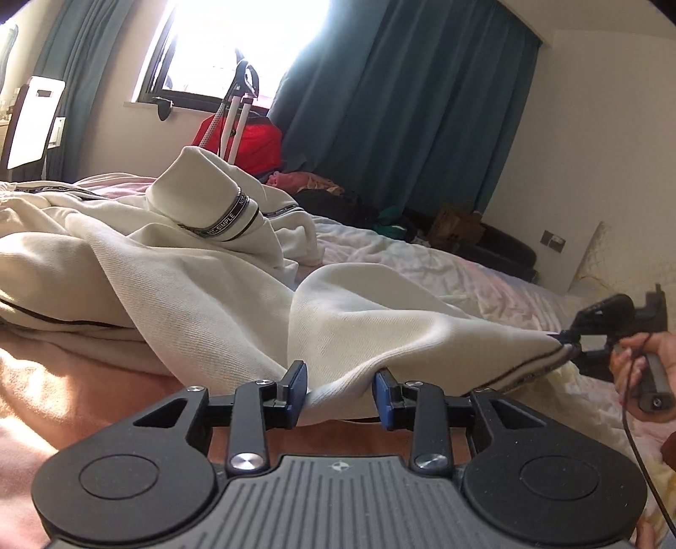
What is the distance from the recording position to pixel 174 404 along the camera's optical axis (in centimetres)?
8.2

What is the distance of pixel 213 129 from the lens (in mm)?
1049

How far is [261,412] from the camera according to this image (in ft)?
0.264

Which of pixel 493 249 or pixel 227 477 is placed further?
pixel 493 249

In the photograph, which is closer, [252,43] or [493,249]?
[252,43]

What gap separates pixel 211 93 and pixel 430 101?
128.4 cm

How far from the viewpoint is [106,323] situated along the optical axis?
196 millimetres

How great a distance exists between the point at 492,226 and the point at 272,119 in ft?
4.848

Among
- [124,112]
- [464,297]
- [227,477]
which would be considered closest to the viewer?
[227,477]

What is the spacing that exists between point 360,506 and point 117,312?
0.764 feet

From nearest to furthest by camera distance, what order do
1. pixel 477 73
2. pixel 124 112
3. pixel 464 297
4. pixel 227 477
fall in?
pixel 227 477
pixel 464 297
pixel 124 112
pixel 477 73

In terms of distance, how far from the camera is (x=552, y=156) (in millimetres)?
1523

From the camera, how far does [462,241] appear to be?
138.1 cm

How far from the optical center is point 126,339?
19.9 cm

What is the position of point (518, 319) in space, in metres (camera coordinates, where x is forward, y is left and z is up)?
(0.652, -0.411, -0.063)

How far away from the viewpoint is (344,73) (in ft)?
4.522

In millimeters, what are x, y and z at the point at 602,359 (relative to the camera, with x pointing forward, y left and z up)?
(294, -335, -85)

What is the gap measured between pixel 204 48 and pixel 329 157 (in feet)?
3.388

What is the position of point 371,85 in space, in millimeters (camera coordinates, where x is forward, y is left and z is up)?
(1464, -163, 1147)

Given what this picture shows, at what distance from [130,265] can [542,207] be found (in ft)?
6.754

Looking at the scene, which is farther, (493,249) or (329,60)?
(493,249)

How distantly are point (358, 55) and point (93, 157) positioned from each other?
1.567 meters

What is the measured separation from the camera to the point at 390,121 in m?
1.601
